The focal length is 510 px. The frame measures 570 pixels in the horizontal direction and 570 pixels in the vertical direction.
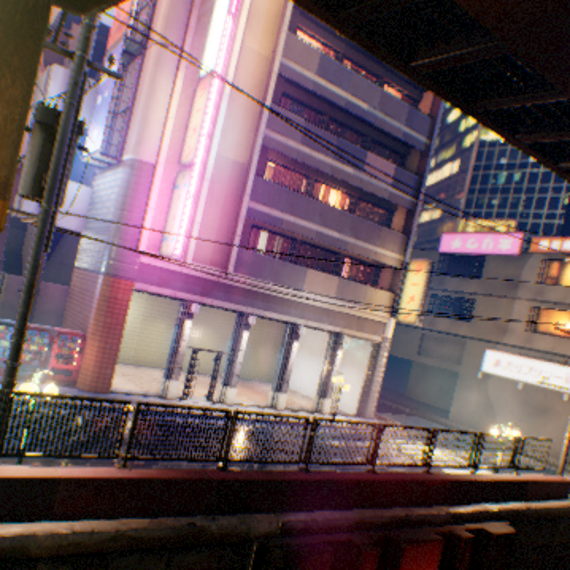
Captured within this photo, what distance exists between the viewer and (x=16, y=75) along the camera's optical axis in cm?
530

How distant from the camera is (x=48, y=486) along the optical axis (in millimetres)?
8150

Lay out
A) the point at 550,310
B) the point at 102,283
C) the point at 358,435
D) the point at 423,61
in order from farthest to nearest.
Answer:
the point at 550,310 → the point at 358,435 → the point at 102,283 → the point at 423,61

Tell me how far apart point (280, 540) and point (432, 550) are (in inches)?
182

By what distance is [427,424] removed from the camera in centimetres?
3190

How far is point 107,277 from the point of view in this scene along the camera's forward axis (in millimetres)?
19112

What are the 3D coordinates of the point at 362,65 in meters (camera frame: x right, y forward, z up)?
(3.84, 26.70, 11.02)

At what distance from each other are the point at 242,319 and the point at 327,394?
6482 millimetres

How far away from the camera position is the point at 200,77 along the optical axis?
19.8 m

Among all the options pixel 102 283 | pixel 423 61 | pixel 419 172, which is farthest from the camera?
pixel 419 172

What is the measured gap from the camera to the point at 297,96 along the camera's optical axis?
24.5 m

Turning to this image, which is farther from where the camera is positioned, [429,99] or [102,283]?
[429,99]

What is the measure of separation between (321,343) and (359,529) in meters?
19.3

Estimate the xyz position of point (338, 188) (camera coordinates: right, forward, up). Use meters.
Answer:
(2.67, 26.47, 4.87)

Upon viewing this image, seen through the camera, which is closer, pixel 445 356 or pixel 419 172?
pixel 419 172

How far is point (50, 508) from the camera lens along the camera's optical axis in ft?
26.9

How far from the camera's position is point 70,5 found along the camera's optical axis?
6.40 m

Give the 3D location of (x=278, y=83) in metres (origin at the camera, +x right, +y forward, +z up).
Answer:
(-0.37, 23.81, 9.16)

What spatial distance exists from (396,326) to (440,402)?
7.13m

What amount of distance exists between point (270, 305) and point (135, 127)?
9398 millimetres

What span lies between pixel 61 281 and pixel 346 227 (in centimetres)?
1434

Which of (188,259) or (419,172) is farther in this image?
(419,172)

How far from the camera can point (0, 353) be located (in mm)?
17499
